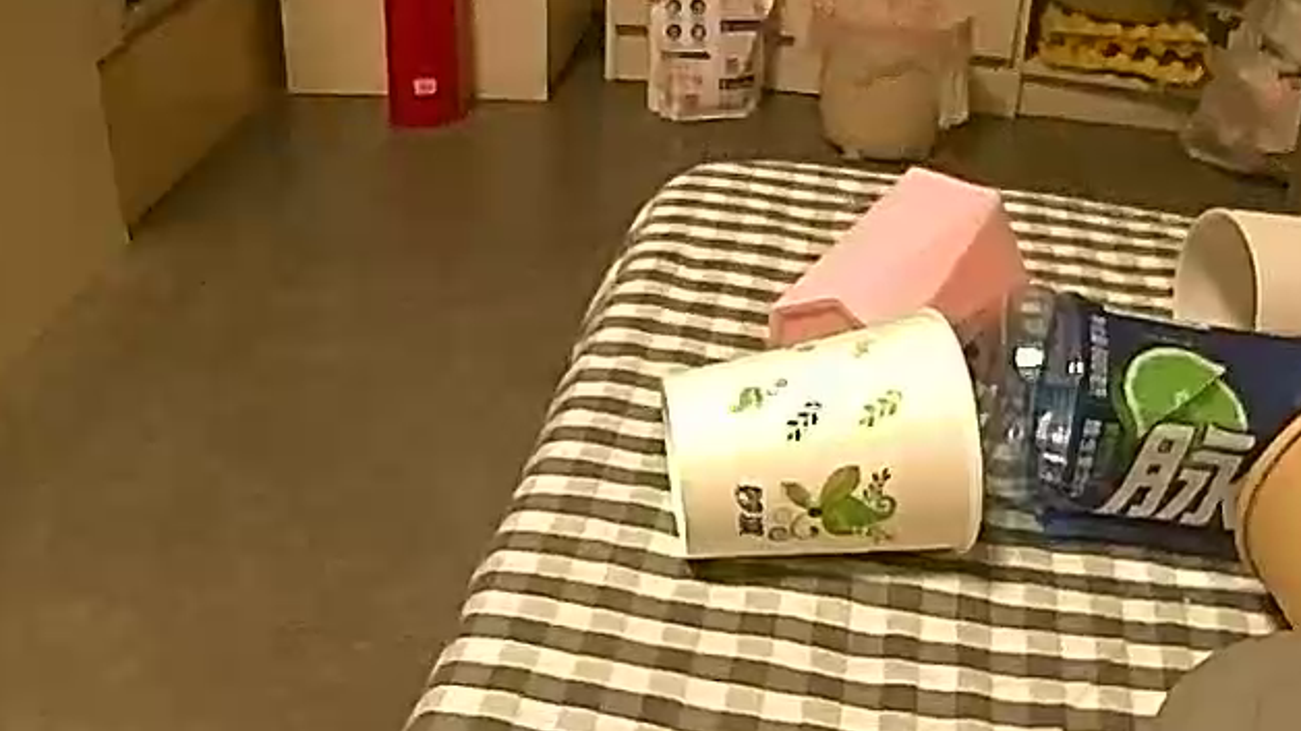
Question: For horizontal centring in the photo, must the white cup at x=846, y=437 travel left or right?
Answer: Left.

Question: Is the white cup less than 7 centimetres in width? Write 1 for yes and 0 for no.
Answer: 1

